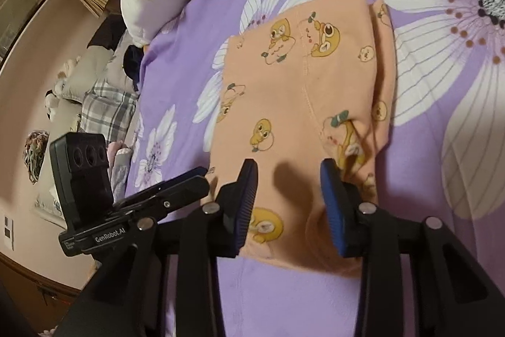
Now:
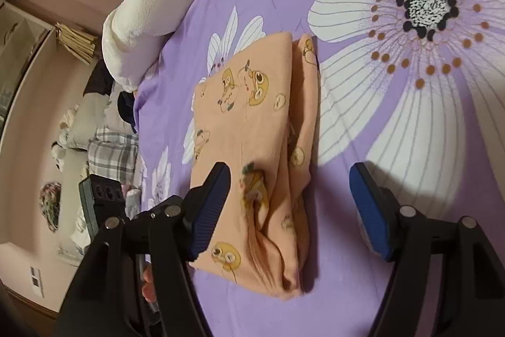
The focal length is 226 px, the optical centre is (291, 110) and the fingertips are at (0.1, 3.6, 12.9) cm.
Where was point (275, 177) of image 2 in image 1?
[366, 129]
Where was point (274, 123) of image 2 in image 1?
[366, 74]
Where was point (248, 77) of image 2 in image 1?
[313, 29]
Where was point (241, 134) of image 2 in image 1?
[301, 85]
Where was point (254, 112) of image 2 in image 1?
[322, 63]
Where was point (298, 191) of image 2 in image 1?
[378, 149]
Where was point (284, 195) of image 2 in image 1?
[369, 151]
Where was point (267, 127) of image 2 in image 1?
[354, 77]
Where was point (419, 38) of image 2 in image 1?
[493, 24]
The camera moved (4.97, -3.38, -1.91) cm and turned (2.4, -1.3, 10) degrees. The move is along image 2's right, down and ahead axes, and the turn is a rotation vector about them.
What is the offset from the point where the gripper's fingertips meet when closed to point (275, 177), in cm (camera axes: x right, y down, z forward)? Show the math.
In image 1: (366, 129)
Lens distortion: small
Corrected for the turn = (366, 129) rotated by (-2.4, 1.3, -10) degrees = (375, 125)
Disparity in x = 375 − 275 = 100 px
Pixels from centre = 375 − 291 = 84 px
Depth = (focal length × move right − pixels from centre × move ahead) ÷ disparity = (226 × 4.97 − 84 × (-1.91)) ÷ 100 = (1123.22 − (-160.44)) ÷ 100 = 1283.66 ÷ 100 = 12.8 cm
Right of the camera ≈ -1.0 cm
Down from the camera ≈ 4.0 cm
From the fingertips = (right, down, depth) − fingertips = (-1.0, 4.0, 12.8) − (0.1, 3.6, 12.9) = (-1.1, 0.4, -0.1) cm
Between the fingers? yes
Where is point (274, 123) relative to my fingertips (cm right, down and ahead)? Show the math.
In image 1: (366, 74)
Lens distortion: small
Corrected for the turn = (366, 74) rotated by (-2.4, 1.3, -10) degrees = (365, 70)
Disparity in x = 365 − 274 = 91 px
Pixels from centre = 365 − 291 = 74 px
Depth = (focal length × move right − pixels from centre × move ahead) ÷ disparity = (226 × 4.97 − 74 × (-1.91)) ÷ 91 = (1123.22 − (-141.34)) ÷ 91 = 1264.56 ÷ 91 = 13.9 cm
Right of the camera = (x − centre x) × depth ÷ focal length = (274 − 291) × 13.9 ÷ 226 = -1.0 cm
Down from the camera = (y − centre y) × depth ÷ focal length = (123 − 110) × 13.9 ÷ 226 = 0.8 cm
From the fingertips = (right, down, depth) − fingertips = (-1.0, 0.8, 13.9) − (0.1, 3.6, 12.9) = (-1.1, -2.8, 1.0) cm
Between the fingers? no
